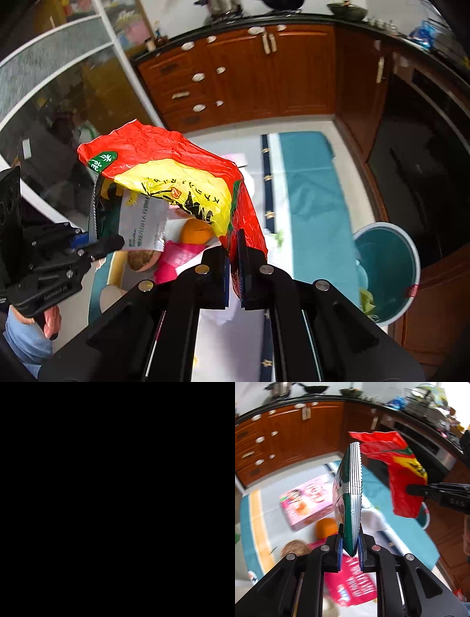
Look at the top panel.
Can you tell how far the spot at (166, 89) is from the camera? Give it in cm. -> 100.4cm
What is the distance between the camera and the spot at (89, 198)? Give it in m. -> 1.148m
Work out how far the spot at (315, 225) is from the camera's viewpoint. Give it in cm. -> 29.6cm
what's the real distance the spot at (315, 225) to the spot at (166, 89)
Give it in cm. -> 117.3cm
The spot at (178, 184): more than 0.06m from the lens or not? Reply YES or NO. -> YES
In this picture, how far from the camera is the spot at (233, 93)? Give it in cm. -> 103.8cm
